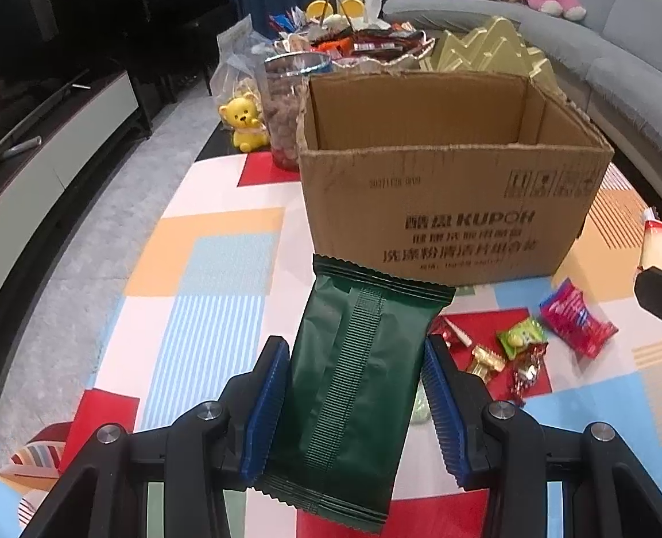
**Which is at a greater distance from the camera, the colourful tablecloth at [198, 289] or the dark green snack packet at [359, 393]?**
The colourful tablecloth

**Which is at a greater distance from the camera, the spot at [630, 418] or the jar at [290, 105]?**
The jar at [290, 105]

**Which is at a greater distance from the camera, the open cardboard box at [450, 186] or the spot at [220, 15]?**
The spot at [220, 15]

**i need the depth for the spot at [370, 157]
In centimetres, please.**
Roughly 19.9 cm

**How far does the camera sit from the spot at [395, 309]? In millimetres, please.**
Roughly 120 mm

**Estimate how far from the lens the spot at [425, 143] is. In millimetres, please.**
Roughly 344 mm

